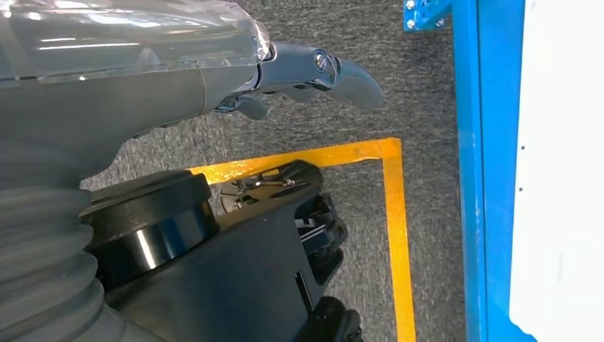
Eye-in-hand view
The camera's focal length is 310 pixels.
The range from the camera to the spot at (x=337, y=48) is 24 inches.
